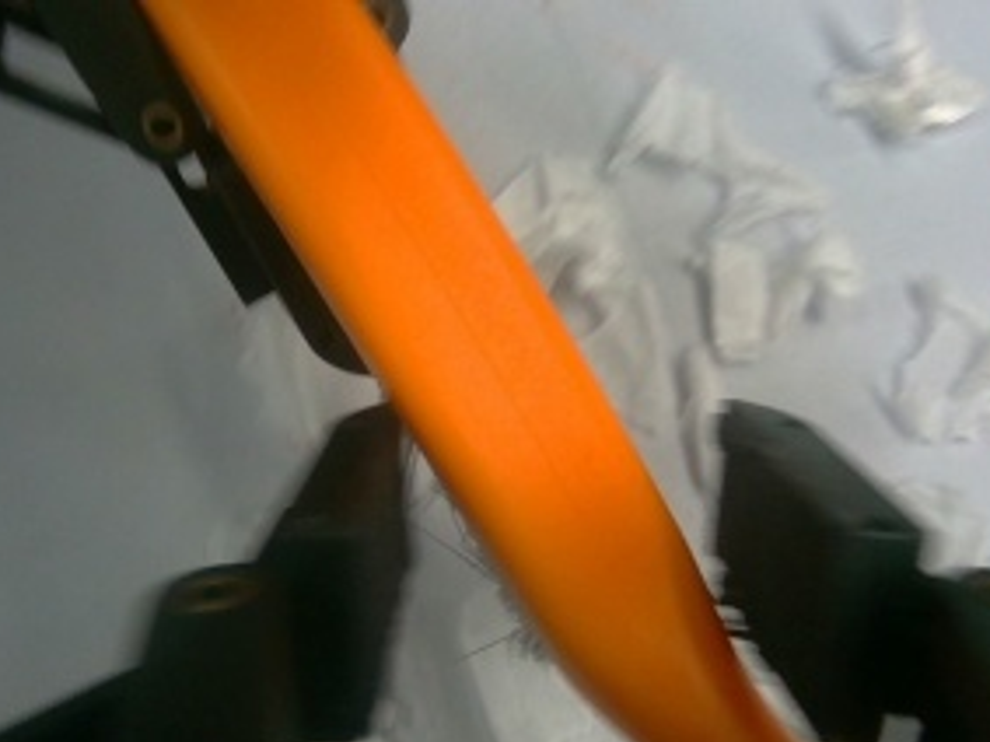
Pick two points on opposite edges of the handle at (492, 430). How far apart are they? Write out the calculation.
Real span ≈ 1.9 cm
Opposite edges: (435, 467), (589, 370)
Apparent span = √((589 - 435)² + (467 - 370)²) = 182 px
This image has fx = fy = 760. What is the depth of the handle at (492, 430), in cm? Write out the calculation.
Depth = focal length × real span / apparent span = 760 × 1.9 / 182 = 7.9 cm
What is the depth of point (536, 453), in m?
0.081
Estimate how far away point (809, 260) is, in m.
0.222
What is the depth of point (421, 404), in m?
0.079
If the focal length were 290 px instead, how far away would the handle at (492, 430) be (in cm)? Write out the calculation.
Depth = focal length × real span / apparent span = 290 × 1.9 / 182 = 3.0 cm
